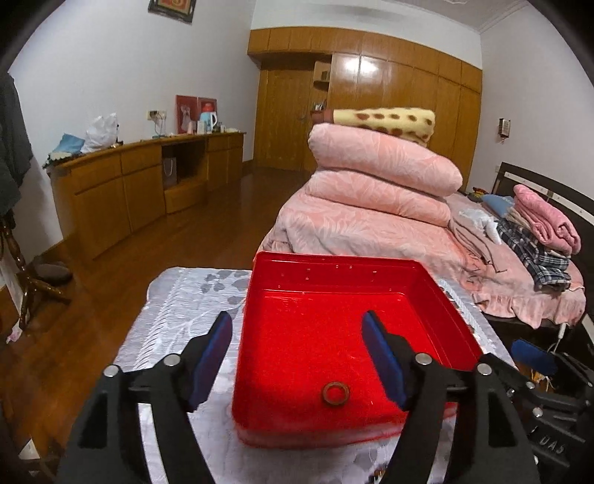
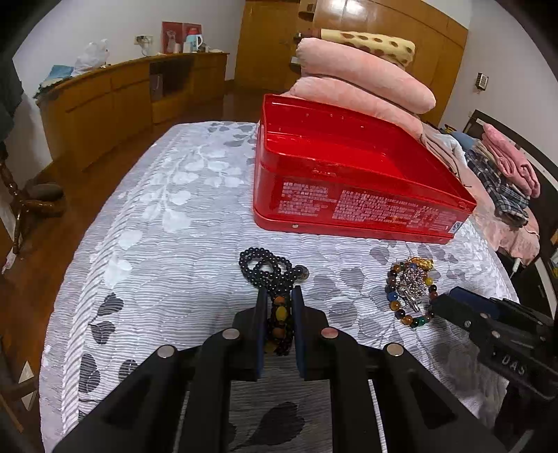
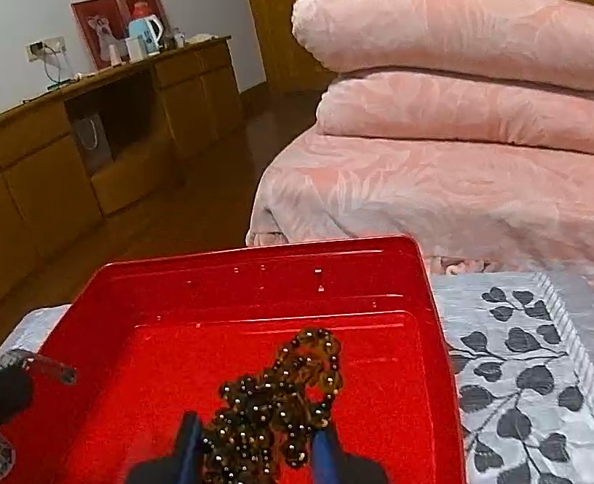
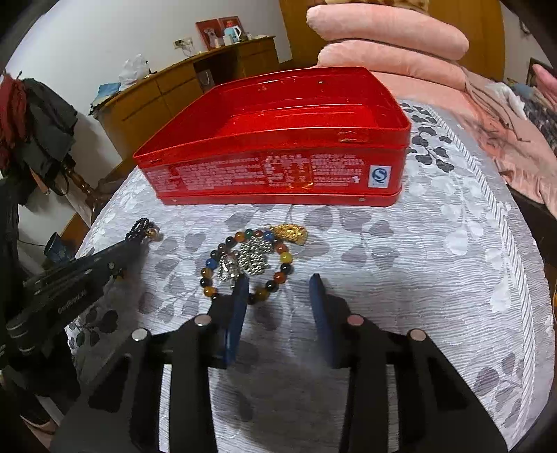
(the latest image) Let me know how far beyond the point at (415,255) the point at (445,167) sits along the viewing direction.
0.04 metres.
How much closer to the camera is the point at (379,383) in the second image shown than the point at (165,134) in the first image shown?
1.70 metres.
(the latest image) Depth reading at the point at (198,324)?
0.07 metres.
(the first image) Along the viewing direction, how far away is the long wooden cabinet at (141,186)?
1.25 metres.
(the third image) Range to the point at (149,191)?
2.02 metres.
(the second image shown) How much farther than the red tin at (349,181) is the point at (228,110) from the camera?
1.71 metres.
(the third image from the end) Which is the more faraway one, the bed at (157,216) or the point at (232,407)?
The bed at (157,216).
